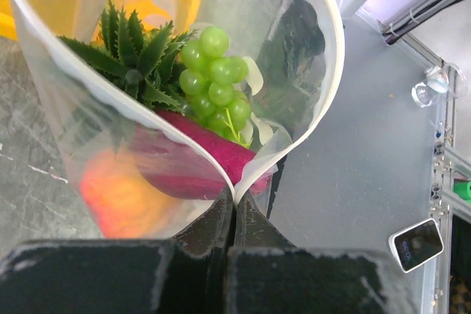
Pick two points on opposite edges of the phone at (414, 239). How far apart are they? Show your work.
True size: about 8.1 cm
Edge pixels: (408, 227), (425, 262)
Apparent size = sqrt((425 - 408)^2 + (262 - 227)^2) = 39 px
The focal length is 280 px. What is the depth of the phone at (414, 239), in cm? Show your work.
Depth = focal length * true size / apparent size = 280 * 8.1 / 39 = 58.2 cm
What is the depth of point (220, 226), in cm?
9.1
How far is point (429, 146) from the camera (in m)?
0.705
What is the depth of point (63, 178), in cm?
36.2
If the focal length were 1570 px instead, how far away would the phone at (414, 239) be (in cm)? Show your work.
Depth = focal length * true size / apparent size = 1570 * 8.1 / 39 = 326.1 cm
